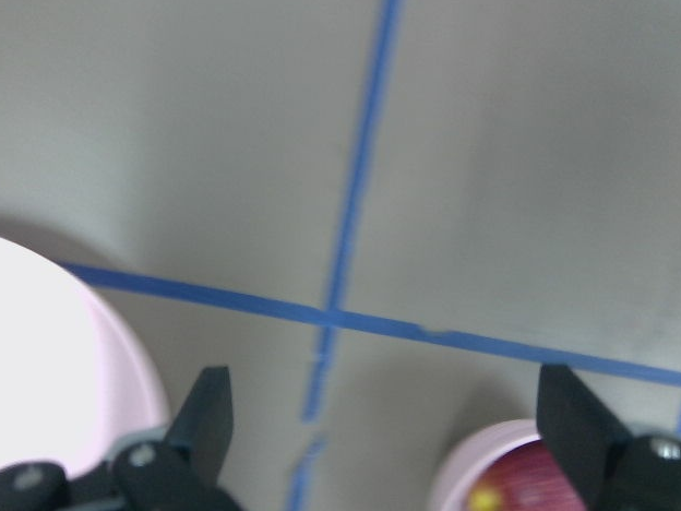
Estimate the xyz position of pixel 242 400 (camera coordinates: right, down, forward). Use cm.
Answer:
(-5.4, 8.1, 28.5)

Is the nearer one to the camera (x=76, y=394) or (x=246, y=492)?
(x=76, y=394)

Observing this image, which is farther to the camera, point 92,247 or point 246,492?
point 246,492

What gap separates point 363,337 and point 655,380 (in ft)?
0.63

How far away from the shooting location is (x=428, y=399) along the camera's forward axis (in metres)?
0.30

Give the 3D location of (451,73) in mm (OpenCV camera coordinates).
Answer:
(60, -99, 277)

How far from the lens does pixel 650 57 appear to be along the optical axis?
29.2 cm

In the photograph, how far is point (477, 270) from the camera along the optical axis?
295 mm

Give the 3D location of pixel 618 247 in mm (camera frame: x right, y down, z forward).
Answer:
(167, -5, 305)

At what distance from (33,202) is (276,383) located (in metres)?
0.16

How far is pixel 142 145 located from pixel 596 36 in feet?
0.84

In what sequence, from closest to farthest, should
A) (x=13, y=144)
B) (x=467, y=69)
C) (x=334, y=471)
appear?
(x=13, y=144)
(x=467, y=69)
(x=334, y=471)

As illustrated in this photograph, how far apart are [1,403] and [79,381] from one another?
40 mm

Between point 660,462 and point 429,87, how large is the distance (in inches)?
8.85

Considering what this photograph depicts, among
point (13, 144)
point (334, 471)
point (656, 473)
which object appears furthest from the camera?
point (334, 471)

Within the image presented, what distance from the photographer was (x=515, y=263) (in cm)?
29.8

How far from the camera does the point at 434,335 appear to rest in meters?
0.30

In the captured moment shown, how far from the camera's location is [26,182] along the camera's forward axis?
10.04 inches

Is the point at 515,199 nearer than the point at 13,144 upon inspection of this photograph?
No

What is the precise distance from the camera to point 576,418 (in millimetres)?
119

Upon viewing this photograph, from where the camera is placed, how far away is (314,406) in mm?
292

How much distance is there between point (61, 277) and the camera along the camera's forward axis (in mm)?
239

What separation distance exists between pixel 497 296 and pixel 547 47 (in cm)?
14.3
